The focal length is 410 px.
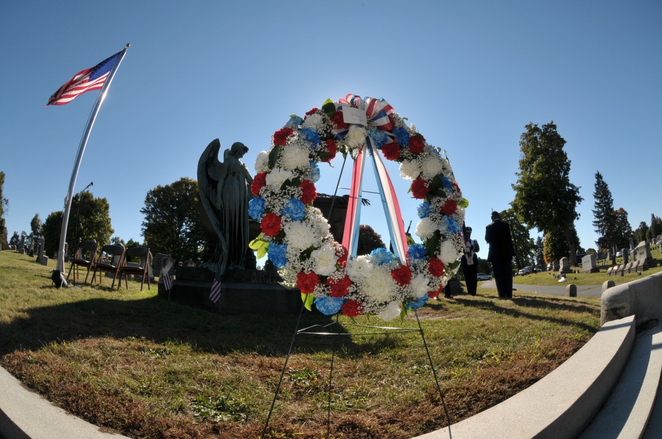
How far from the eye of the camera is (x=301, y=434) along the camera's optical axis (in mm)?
3166

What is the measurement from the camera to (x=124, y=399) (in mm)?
3490

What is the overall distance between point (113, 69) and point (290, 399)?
1202cm

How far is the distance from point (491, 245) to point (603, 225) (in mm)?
83976

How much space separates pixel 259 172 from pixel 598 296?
1183 centimetres

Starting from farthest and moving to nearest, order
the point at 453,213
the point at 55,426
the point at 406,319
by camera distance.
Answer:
the point at 406,319
the point at 453,213
the point at 55,426

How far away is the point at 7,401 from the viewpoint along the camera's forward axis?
3.37m

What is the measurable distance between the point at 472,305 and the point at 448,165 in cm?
523

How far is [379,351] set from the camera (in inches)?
208

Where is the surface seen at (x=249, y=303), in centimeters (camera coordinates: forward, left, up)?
(792, 157, -162)

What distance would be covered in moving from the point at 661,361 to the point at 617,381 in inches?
23.0

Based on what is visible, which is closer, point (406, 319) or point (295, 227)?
point (295, 227)

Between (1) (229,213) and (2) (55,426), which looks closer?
(2) (55,426)

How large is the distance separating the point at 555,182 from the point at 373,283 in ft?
124

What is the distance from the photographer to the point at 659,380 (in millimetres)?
3990

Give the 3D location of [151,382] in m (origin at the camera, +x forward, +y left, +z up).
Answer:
(3.88, 1.68, -1.53)

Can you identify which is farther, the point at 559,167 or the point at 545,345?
the point at 559,167

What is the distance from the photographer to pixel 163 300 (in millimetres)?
8383

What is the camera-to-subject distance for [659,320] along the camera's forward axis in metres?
5.55

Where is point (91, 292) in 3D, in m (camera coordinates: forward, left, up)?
(8.62, 5.01, -1.53)

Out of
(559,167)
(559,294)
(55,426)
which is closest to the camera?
(55,426)

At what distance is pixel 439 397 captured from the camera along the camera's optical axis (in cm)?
368

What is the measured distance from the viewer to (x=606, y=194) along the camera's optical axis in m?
79.6
